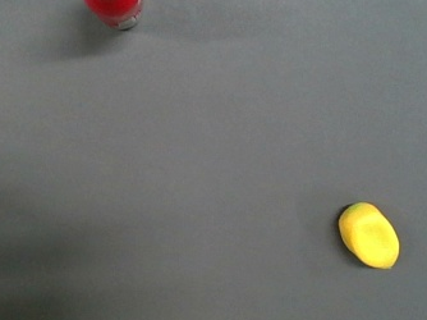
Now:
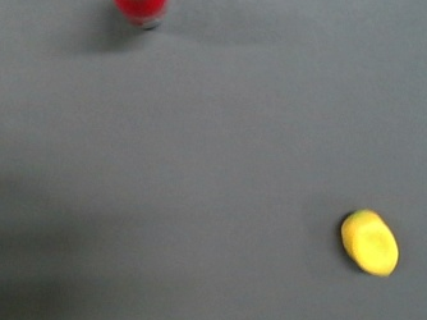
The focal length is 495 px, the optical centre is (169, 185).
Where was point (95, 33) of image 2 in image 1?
[70, 38]
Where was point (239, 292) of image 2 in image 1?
[238, 295]
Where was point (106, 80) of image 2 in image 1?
[85, 84]
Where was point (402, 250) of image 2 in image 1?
[402, 241]
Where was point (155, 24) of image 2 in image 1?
[131, 24]
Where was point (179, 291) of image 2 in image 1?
[175, 298]
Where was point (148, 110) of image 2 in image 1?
[131, 113]
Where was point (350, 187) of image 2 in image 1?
[345, 179]
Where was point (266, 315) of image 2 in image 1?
[267, 317]
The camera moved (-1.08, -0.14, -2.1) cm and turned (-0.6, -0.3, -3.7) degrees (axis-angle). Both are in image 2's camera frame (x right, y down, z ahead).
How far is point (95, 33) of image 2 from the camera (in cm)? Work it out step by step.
Match in image 1: (70, 38)
Lens distortion: small
Without the rotation = (70, 38) rotated by (0.6, 0.3, 3.7) degrees = (82, 26)
Shift in x = 82 - 95 = -13 px
Pixels from centre = 82 - 169 = -87 px
Depth = (focal length * move right - pixels from centre * move ahead) / shift = (495 * (-1.08) - (-87) * (-2.1)) / (-13) = (-534.6 - 182.7) / (-13) = -717.3 / (-13) = 55.2 cm
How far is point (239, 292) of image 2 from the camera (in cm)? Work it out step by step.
Match in image 1: (238, 295)
Lens distortion: small
Without the rotation = (238, 295) rotated by (0.6, 0.3, 3.7) degrees = (233, 294)
Shift in x = 233 - 239 = -6 px, too small to triangulate
Depth ≈ 62.2 cm
